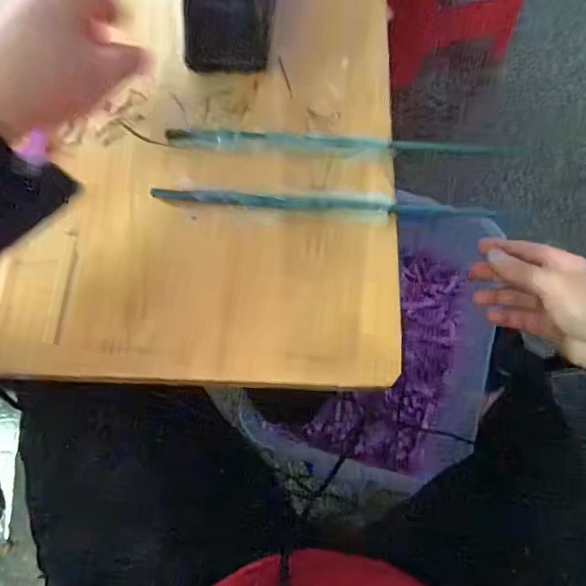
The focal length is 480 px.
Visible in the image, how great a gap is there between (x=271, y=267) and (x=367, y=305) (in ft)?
0.21

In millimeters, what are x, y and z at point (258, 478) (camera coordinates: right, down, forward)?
(-36, 193, 504)

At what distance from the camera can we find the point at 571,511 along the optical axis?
0.37 meters

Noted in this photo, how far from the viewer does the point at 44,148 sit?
12.83 inches

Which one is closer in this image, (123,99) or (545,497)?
(123,99)

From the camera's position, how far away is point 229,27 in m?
0.32

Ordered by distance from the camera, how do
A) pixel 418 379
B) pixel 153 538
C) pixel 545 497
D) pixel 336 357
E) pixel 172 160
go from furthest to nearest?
pixel 418 379
pixel 153 538
pixel 545 497
pixel 172 160
pixel 336 357

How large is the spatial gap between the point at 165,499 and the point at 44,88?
1.189ft

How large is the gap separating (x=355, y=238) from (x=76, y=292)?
17.6 cm

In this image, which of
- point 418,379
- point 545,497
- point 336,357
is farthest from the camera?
point 418,379

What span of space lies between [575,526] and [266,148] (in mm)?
362

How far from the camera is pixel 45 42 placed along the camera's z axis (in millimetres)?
240

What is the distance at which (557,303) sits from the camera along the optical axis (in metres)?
0.38

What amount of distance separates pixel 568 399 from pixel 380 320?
0.663ft

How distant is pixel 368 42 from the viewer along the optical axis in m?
0.37

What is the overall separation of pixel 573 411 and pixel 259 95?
34.0 cm

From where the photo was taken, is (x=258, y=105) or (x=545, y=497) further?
(x=545, y=497)

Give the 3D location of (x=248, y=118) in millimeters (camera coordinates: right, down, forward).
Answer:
(-31, -122, 336)

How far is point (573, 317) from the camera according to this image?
14.56 inches

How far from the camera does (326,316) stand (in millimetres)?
293

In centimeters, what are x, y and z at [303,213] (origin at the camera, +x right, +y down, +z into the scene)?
(0.7, -5.1, 31.2)

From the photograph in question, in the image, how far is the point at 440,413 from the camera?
0.84 metres

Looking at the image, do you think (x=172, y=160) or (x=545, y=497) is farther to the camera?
(x=545, y=497)
